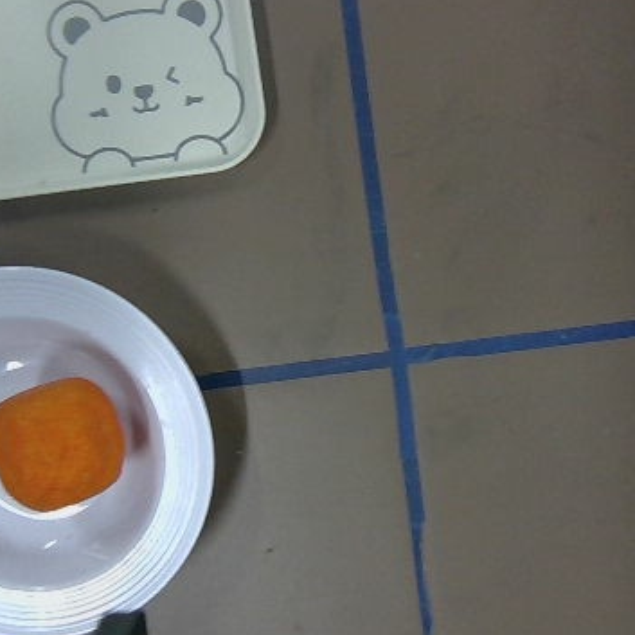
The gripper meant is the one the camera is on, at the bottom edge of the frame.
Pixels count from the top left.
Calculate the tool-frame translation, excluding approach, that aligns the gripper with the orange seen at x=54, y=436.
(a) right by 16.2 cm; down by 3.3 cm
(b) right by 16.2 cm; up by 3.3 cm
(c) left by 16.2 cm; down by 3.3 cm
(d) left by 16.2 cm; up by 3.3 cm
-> c
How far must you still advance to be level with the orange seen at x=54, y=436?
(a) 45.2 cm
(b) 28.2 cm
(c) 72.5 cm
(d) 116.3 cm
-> b
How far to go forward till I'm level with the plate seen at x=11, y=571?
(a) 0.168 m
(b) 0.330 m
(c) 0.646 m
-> b
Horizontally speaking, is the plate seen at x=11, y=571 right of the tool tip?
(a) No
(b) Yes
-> a
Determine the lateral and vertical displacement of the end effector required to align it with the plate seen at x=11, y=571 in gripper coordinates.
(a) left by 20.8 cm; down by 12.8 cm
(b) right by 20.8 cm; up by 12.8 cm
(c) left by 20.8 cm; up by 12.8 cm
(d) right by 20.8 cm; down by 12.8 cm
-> a
